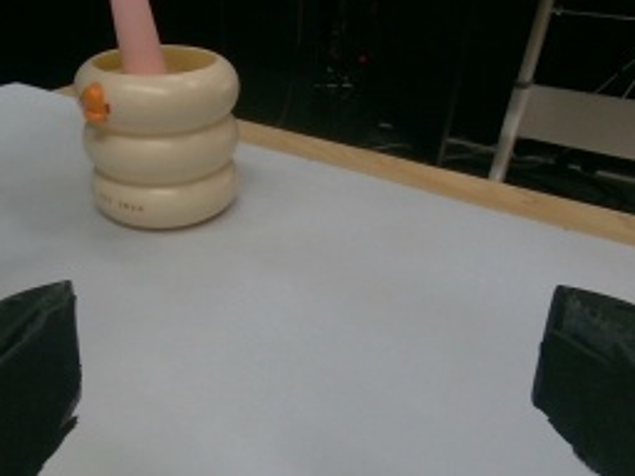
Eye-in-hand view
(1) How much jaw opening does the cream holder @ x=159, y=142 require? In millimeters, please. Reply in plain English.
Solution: The physical width of the cream holder @ x=159, y=142 comes out to 94 mm.
